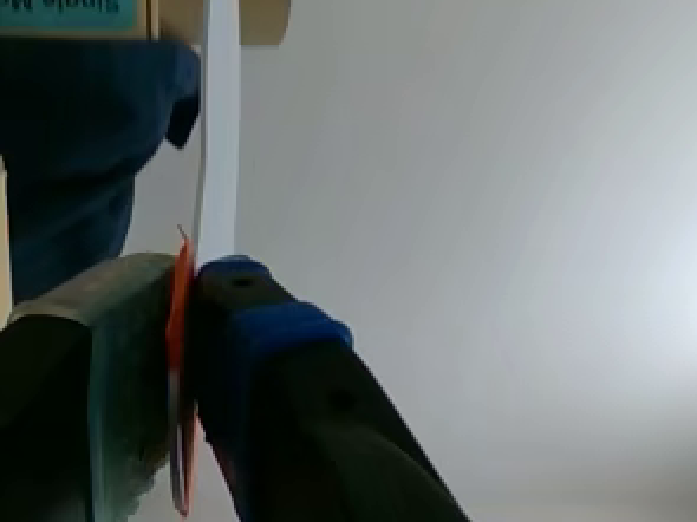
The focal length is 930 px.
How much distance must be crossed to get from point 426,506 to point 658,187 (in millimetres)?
1458

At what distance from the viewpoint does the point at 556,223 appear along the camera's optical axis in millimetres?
1520

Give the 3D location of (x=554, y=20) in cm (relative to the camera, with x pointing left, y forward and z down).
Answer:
(-25.6, 118.6, -30.3)

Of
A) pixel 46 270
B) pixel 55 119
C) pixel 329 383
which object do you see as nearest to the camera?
pixel 329 383

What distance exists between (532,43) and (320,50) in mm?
275

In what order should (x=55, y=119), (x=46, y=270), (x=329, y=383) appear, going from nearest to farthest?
1. (x=329, y=383)
2. (x=55, y=119)
3. (x=46, y=270)

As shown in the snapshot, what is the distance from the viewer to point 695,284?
1.663m

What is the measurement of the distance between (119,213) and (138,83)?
13.1cm

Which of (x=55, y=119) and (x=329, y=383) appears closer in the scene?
(x=329, y=383)

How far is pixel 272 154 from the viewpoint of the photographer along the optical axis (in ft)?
4.533

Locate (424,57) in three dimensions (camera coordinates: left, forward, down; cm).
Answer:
(-9.7, 123.2, -26.8)

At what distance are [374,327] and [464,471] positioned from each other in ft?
2.327

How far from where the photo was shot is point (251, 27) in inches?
26.01

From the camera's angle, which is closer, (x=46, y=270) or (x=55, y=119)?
(x=55, y=119)

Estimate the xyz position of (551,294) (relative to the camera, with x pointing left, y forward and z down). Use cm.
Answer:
(-35.9, 168.3, 5.9)

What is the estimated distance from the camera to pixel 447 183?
56.66 inches

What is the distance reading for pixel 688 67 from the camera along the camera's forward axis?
4.121ft

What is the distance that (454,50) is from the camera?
1.222 meters

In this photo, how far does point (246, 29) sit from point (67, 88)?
151 mm

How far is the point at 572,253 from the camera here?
1588 millimetres

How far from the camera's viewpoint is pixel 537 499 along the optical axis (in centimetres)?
245.4

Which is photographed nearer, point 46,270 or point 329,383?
point 329,383

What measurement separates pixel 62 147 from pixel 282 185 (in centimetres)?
86.2
